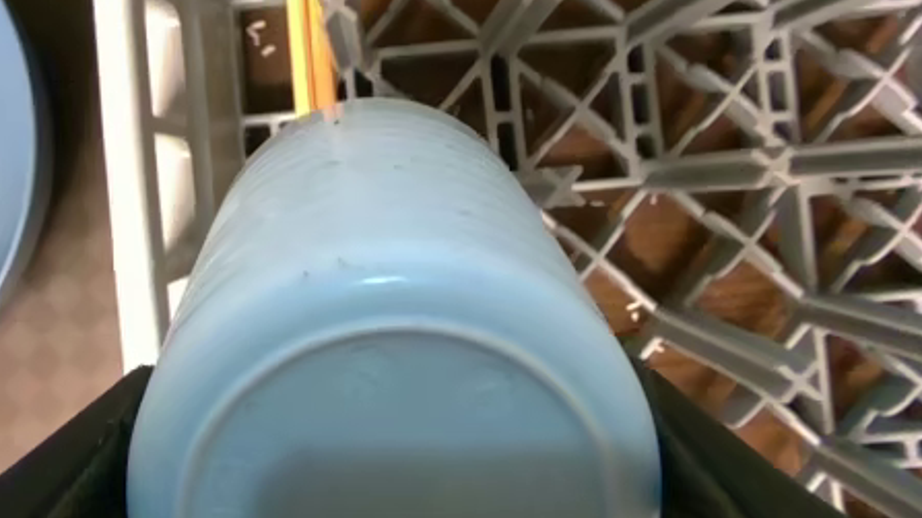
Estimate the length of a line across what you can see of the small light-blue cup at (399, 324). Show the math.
True size ≈ 4.7 cm
Edge pixels: (174, 324), (605, 324)
Size in the image = 605 - 174 = 431 px
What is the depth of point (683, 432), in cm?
7.2
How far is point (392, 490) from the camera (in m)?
0.070
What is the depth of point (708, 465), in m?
0.065
